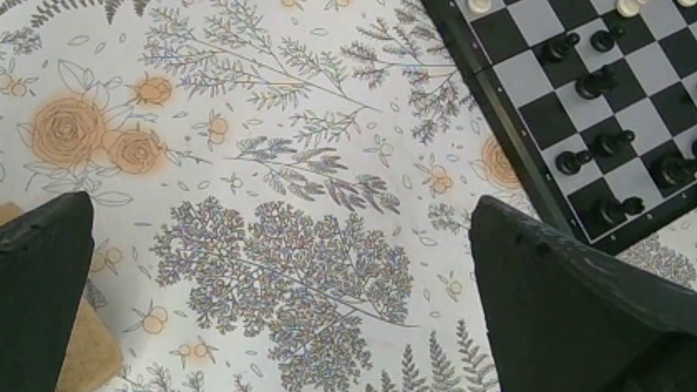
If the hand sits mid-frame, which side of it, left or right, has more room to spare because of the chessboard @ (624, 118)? left
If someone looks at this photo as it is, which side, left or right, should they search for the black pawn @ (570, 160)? right
